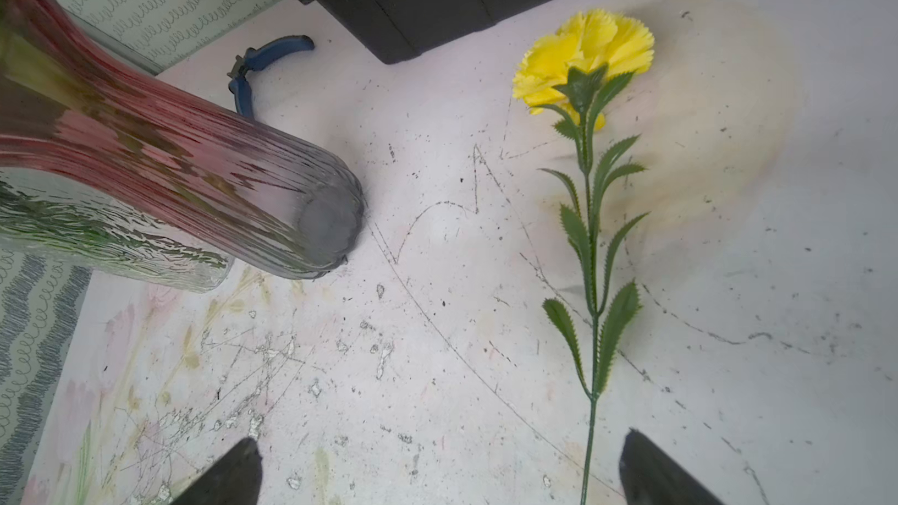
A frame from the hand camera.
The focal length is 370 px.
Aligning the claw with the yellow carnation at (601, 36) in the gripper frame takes 3.2 in to the right and 3.7 in up.
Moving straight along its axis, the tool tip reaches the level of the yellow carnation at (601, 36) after 5.8 in.
